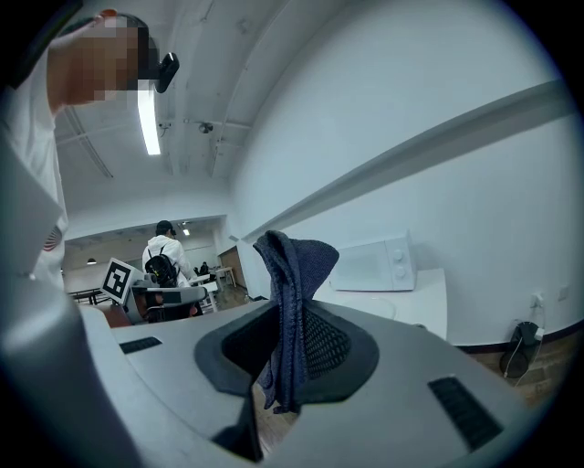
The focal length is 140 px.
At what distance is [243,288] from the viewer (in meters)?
4.479

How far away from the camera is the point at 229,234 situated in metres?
3.200

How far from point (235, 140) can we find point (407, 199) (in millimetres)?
2736

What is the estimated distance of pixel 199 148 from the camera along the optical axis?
7.354 ft

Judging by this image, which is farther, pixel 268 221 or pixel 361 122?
pixel 268 221

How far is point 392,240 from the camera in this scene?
52.8cm

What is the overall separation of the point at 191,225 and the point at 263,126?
5170 millimetres

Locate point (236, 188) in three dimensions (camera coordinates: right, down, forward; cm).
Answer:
(-122.1, -94.9, 284.9)

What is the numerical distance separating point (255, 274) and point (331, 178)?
2859mm

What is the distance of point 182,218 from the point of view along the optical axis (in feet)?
8.253

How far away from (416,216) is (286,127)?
4.899ft

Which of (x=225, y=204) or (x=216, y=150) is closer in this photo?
(x=216, y=150)

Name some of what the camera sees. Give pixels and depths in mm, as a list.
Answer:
- microwave [374,261]: 600 mm

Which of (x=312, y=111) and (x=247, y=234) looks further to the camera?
(x=247, y=234)

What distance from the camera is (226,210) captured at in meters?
3.167

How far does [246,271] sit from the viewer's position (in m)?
3.199

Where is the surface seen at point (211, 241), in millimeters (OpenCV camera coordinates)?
(-3438, 428, 5362)

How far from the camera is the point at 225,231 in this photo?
3575mm
